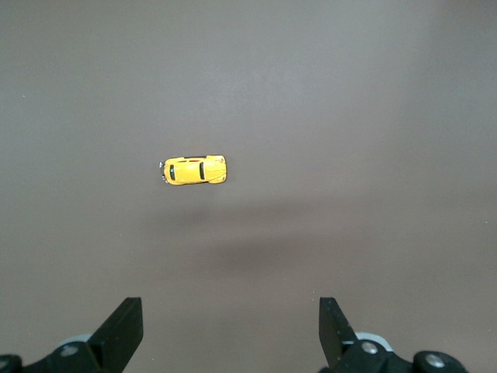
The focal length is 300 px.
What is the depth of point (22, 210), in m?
0.537
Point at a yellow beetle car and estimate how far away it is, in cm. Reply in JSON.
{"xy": [207, 169], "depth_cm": 50.2}
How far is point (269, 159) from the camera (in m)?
0.524
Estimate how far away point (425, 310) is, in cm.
57.4
